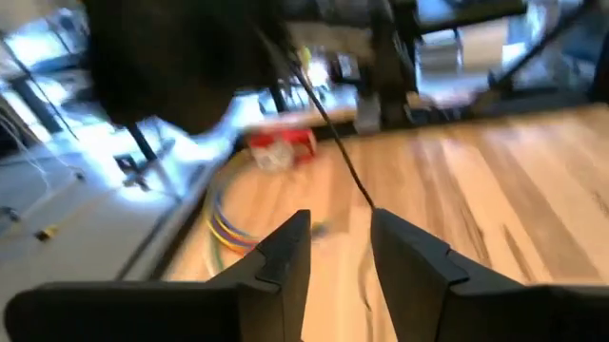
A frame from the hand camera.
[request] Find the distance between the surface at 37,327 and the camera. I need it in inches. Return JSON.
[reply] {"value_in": 1.4}
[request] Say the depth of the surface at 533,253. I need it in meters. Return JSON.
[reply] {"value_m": 0.350}
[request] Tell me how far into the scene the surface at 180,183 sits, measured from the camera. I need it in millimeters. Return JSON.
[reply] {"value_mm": 2468}
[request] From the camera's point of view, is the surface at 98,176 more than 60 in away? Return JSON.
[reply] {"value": true}
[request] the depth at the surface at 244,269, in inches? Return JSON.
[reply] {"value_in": 2.5}
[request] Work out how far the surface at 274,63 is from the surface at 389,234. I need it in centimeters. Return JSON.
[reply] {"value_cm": 13.3}
